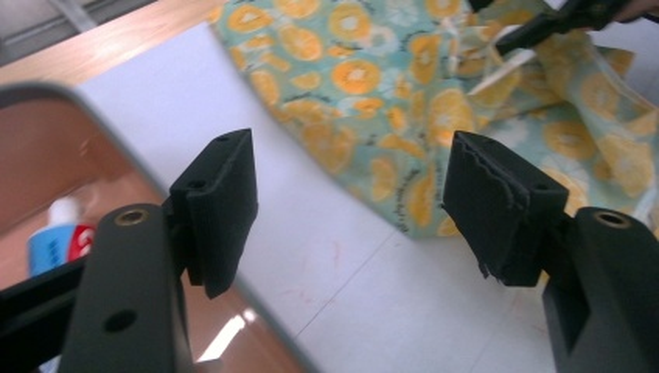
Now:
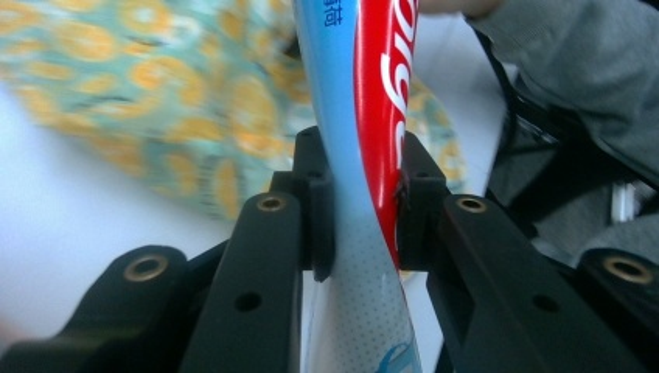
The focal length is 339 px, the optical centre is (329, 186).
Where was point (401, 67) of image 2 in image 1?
moved
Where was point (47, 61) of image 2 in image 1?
[271, 53]
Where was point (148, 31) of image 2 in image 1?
[350, 38]
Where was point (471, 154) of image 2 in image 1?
out of view
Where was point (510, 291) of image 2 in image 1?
on the gripper
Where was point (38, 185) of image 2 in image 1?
hidden
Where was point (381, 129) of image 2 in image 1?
moved
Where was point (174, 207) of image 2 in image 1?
[356, 190]
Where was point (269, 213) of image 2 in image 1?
on the gripper
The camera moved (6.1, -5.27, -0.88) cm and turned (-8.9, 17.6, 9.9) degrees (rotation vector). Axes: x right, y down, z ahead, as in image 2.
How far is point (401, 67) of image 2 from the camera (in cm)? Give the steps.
In image 1: it moved, so can't triangulate
Depth by eye: about 9.9 cm
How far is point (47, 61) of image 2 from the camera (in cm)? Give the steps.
In image 1: (271, 53)
Lens distortion: small
Without the rotation = (271, 53) rotated by (8.9, -17.6, -9.9) degrees = (110, -9)
Shift in y = -9 - 61 = -70 px
Pixels from centre = -9 - 186 = -195 px
Depth = (focal length * move down - pixels from centre * move ahead) / shift = (339 * (-5.27) - (-195) * (-0.88)) / (-70) = (-1786.53 - 171.6) / (-70) = -1958.13 / (-70) = 28.0 cm
